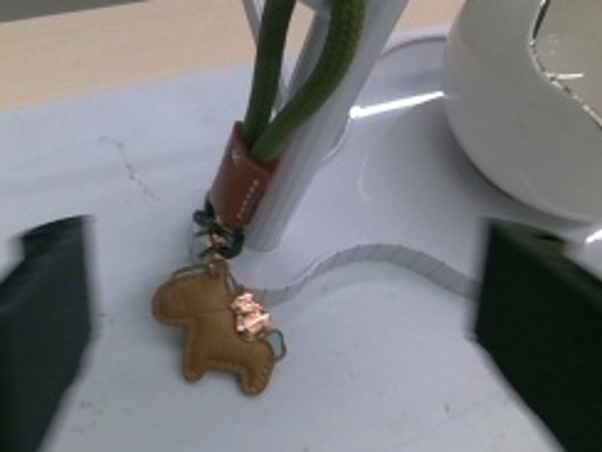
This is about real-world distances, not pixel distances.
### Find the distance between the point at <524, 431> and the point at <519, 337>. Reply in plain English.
The estimated distance from the point at <519, 337> to the point at <524, 431> is 6.9 inches.

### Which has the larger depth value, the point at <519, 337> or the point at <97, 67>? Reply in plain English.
Of the point at <519, 337> and the point at <97, 67>, the camera is farther from the point at <97, 67>.

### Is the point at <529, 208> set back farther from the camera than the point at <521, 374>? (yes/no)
Yes

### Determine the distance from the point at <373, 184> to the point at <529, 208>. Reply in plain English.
A string stretched from the point at <373, 184> to the point at <529, 208> would measure 3.2 inches.

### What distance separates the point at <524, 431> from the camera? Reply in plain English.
The point at <524, 431> has a depth from the camera of 9.4 inches.

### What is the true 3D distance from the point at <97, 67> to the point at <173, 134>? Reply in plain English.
The actual distance between the point at <97, 67> and the point at <173, 134> is close to 2.9 inches.

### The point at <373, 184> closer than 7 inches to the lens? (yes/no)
No

